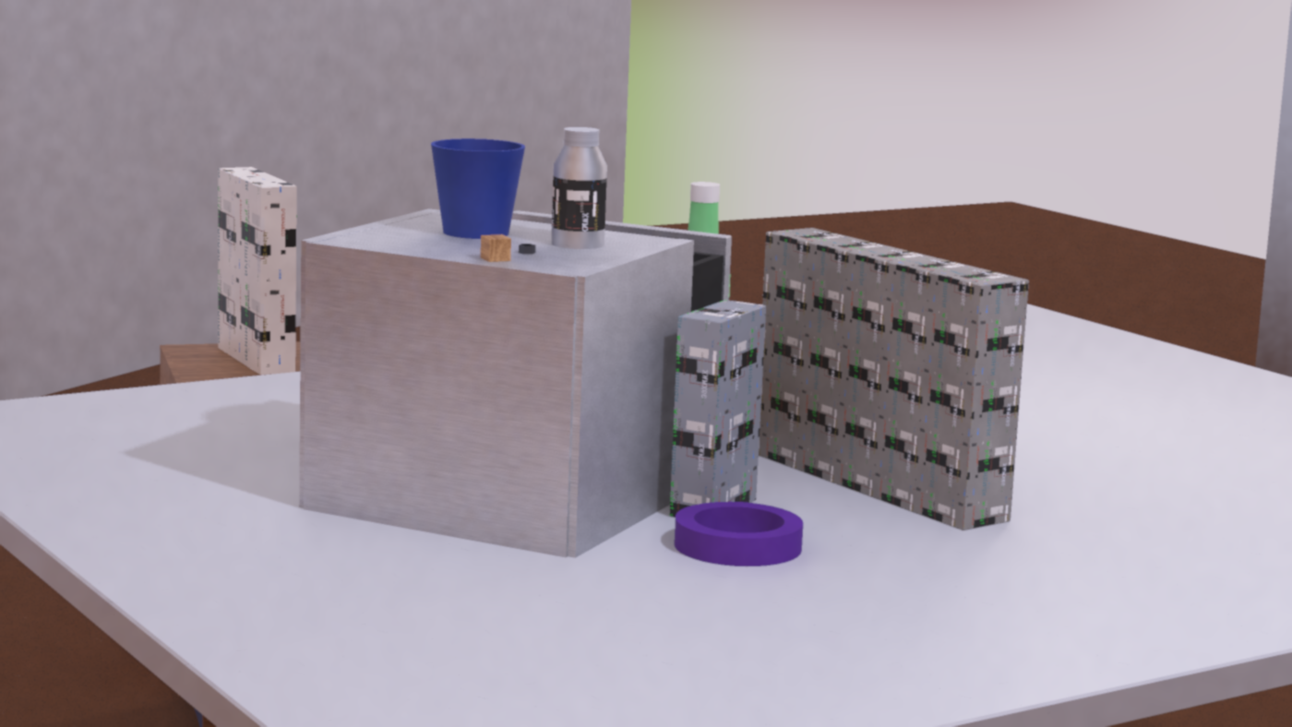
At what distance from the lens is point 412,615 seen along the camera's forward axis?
1788 mm

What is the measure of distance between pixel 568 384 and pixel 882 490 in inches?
14.68

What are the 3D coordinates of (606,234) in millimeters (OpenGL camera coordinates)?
(-35, 113, -2093)

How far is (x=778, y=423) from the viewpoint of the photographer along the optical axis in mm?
2254

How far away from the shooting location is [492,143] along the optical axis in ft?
6.863

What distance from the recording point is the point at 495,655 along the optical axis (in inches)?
67.32

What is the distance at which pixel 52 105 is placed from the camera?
16.523 ft

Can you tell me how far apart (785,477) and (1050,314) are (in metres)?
0.916

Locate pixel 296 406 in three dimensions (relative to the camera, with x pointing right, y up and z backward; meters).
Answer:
(-0.353, -0.043, -2.402)

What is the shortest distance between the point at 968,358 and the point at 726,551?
281mm

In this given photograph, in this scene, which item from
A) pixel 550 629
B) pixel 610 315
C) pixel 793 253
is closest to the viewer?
pixel 550 629

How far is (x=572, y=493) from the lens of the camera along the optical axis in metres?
1.934

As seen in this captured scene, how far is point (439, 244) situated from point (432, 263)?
0.070 m

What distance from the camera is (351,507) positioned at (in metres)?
2.026

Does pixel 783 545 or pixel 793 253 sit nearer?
pixel 783 545

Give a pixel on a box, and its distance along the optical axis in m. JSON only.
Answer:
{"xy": [893, 374], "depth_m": 2.115}

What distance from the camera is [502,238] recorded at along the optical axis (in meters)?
1.942

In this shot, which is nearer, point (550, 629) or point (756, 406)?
point (550, 629)
